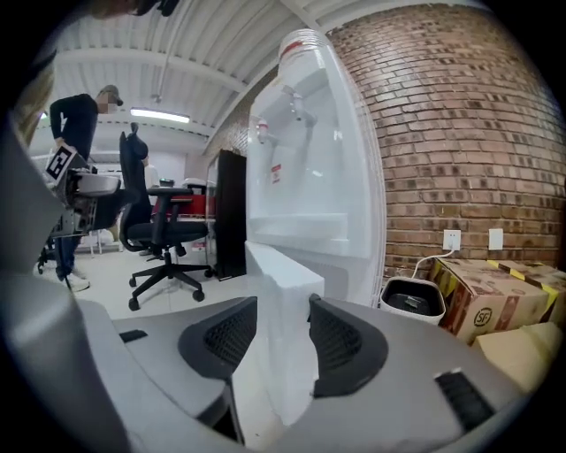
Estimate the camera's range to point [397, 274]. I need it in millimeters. 522 millimeters.
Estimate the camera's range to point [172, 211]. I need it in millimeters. 955 millimeters.
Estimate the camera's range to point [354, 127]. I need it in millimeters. 140 millimeters.
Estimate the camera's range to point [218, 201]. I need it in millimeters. 926 millimeters.
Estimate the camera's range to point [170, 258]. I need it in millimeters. 747 millimeters.
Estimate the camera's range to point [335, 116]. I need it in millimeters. 175 millimeters.
